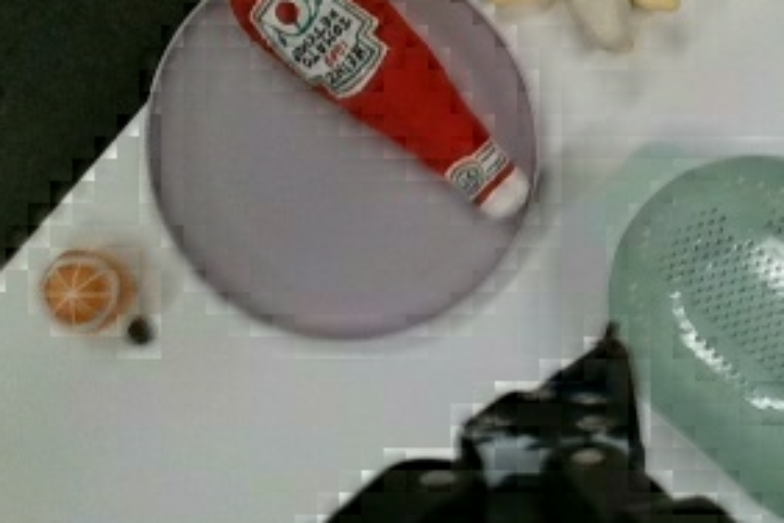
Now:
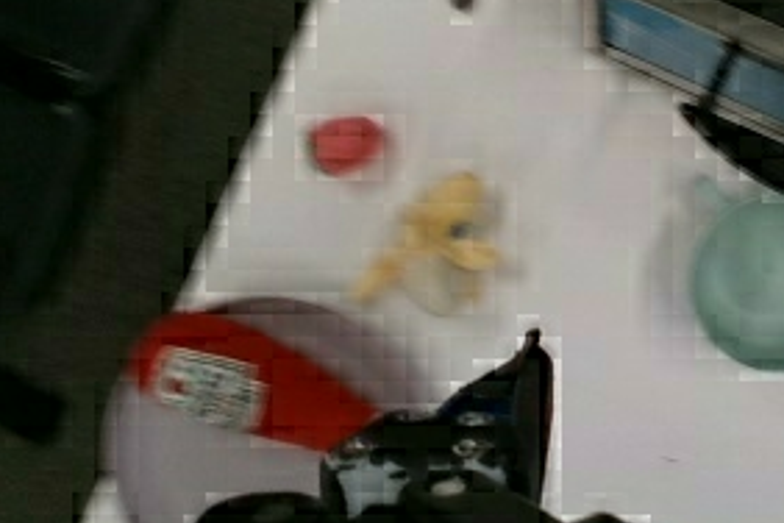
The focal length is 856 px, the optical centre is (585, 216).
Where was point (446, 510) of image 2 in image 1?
on the gripper
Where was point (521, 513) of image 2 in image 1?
on the gripper
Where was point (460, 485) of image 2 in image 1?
on the gripper
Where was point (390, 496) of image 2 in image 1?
on the gripper
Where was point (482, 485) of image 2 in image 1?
on the gripper
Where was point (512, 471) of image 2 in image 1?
on the gripper
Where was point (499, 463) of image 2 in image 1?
on the gripper
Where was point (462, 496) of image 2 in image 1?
on the gripper
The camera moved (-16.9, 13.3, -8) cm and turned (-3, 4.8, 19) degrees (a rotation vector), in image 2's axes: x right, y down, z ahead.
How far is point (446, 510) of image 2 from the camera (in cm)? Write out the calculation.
Match in image 1: it moves with the camera, so can't triangulate
Depth by eye ≈ 9.8 cm
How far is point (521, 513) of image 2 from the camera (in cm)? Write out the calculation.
Match in image 1: it moves with the camera, so can't triangulate
Depth by eye ≈ 9.7 cm
